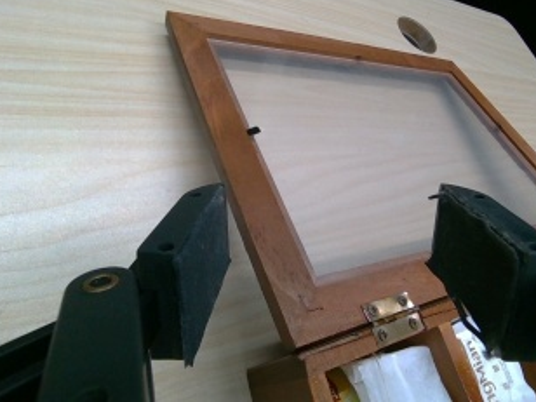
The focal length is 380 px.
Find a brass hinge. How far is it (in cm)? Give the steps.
Location: (392, 312)
Edge pixels: (386, 298), (401, 338)
Apparent size = sqrt((401 - 386)^2 + (338 - 298)^2) = 43 px
True size ≈ 1.5 cm
Distance = focal length * true size / apparent size = 380 * 1.5 / 43 = 13.3 cm
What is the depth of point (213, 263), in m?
0.088
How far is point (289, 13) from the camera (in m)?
0.294
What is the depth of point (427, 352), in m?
0.149
